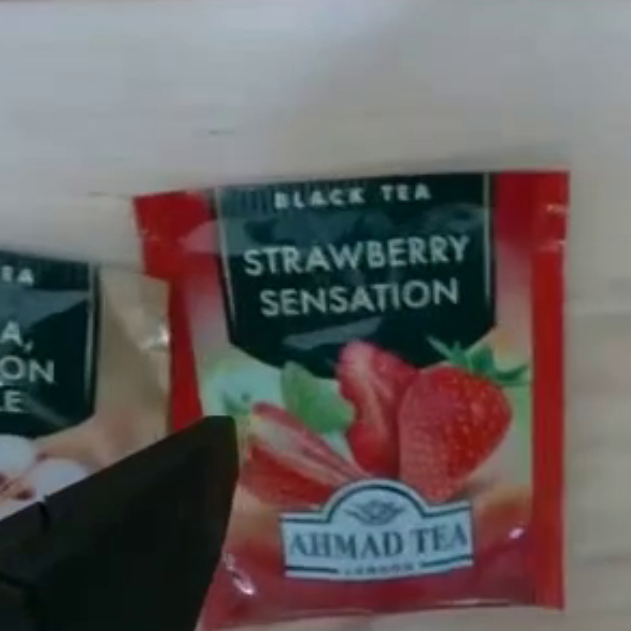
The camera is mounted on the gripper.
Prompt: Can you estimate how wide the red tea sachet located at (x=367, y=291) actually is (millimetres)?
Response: I'd put it at 64 mm.

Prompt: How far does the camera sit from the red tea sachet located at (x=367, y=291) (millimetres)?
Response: 110 mm or so.

